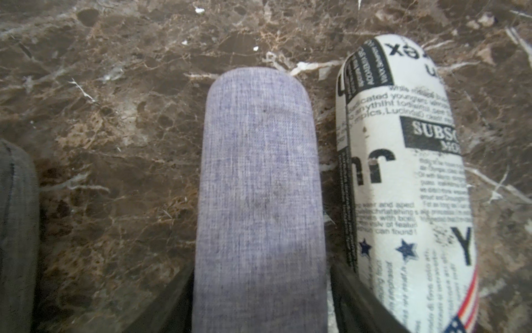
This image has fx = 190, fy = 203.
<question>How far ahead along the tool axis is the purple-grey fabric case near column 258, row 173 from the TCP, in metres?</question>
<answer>0.012 metres</answer>
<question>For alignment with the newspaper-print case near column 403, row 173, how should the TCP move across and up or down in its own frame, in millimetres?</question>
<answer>65 millimetres to the right; 46 millimetres up</answer>
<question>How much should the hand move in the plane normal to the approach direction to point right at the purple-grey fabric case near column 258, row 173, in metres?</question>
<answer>0.002 metres to the left; 0.047 metres up</answer>
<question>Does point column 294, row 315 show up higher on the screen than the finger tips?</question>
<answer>no</answer>
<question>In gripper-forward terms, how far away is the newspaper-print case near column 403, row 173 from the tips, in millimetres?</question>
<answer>14 millimetres</answer>
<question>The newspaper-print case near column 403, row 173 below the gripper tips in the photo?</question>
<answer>no</answer>
